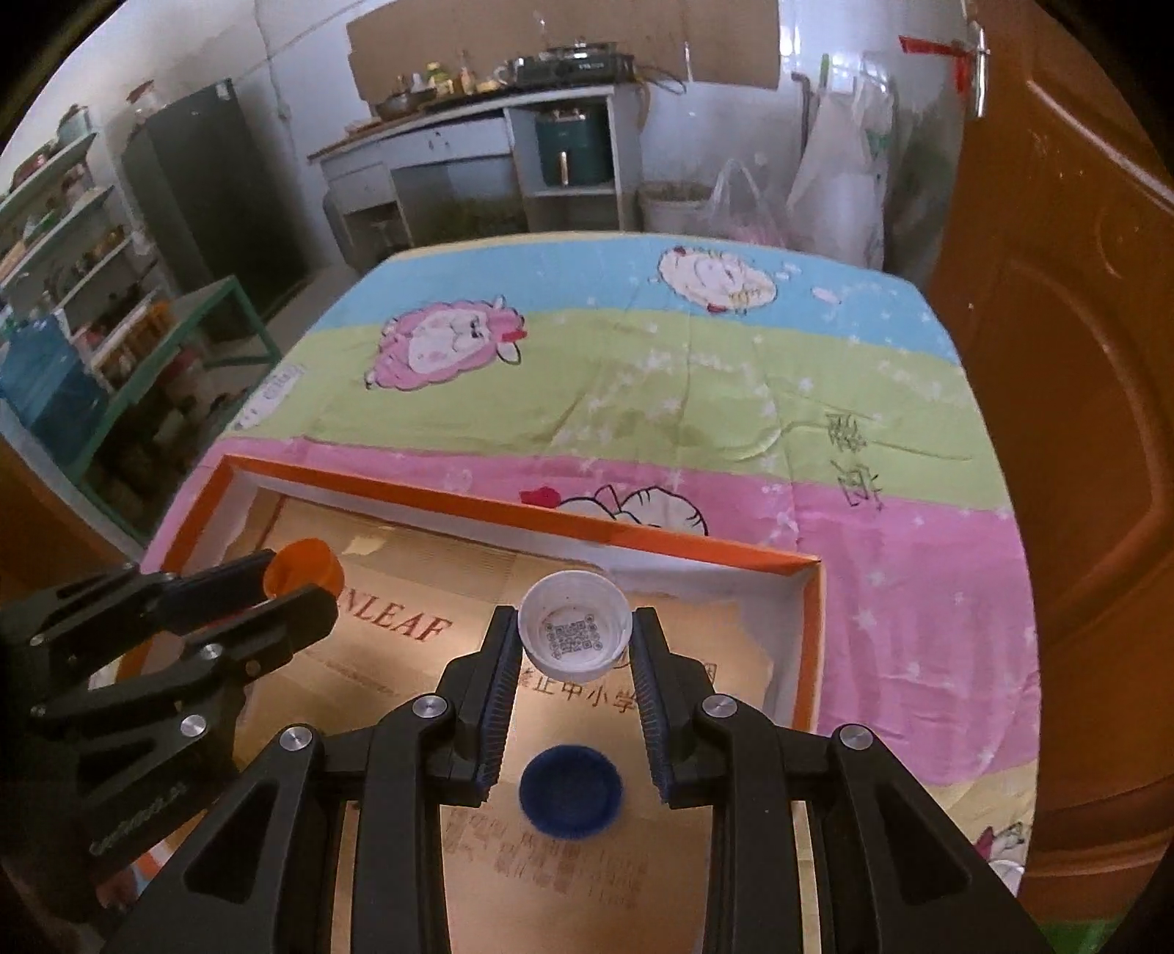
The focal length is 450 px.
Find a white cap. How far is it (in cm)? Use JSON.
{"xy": [572, 617], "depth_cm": 12.2}
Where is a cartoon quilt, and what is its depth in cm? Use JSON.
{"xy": [690, 385], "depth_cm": 22.9}
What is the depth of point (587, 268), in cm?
31.8
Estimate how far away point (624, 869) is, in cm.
10.7
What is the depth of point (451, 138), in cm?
106.7
